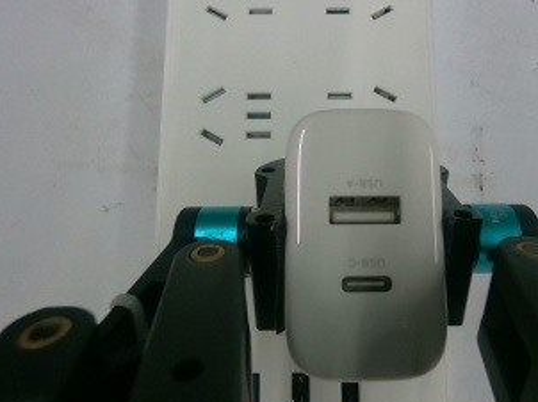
Prompt: If this image were displayed mirrored, would the white charger at 366,260 show up on the left or right half?
Response: left

Prompt: Under the rule 'ignore the white plastic power strip at 273,59 unless it is the nearer of it and the white charger at 366,260 to the lens', is the white plastic power strip at 273,59 ignored?
Response: yes

Prompt: If someone said the white plastic power strip at 273,59 is to the right of the white charger at 366,260 in this photo, would they be wrong?
Response: yes

Prompt: Measuring in pixels up from the bottom edge of the photo, is the white plastic power strip at 273,59 at a lesser height than the white charger at 366,260?
Response: no

